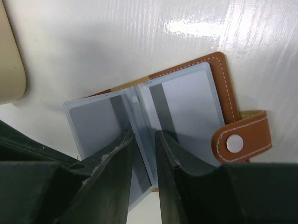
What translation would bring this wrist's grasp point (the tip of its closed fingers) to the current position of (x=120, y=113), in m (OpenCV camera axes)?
(-0.020, -0.016, 0.001)

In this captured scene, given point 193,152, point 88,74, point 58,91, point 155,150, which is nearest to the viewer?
point 193,152

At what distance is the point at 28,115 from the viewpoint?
28.0 cm

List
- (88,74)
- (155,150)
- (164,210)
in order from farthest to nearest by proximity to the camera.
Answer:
(88,74) → (155,150) → (164,210)

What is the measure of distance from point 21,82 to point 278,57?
289mm

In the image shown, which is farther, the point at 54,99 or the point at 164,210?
the point at 54,99

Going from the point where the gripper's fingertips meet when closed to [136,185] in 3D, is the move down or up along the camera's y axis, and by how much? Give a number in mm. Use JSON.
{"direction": "down", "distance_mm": 43}

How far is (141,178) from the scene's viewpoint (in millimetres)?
155

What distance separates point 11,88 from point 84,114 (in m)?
0.177

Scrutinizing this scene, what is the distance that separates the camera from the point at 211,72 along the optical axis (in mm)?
123

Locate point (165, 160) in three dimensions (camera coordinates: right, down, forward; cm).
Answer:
(0.8, 2.4, 8.7)

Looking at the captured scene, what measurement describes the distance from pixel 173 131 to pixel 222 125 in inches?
1.45

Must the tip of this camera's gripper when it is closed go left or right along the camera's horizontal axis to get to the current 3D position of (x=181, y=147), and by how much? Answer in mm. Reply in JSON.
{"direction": "right", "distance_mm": 21}

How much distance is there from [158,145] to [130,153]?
0.068 feet

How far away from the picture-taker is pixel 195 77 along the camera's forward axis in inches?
5.01

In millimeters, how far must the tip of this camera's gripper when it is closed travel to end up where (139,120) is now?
14

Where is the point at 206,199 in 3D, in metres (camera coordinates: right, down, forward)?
(0.012, 0.019, 0.039)

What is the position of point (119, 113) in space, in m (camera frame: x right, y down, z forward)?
(-0.023, 0.003, 0.150)

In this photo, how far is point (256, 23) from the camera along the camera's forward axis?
10.6 centimetres

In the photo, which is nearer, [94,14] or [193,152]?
[193,152]

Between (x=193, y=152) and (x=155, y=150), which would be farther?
(x=155, y=150)

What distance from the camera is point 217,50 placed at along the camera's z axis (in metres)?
0.121

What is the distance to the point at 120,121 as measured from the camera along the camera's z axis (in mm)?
150

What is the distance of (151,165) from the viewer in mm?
161

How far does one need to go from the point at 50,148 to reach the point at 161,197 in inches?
3.10

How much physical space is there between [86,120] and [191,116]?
0.255 feet

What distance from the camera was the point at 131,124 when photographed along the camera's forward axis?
15.5 cm
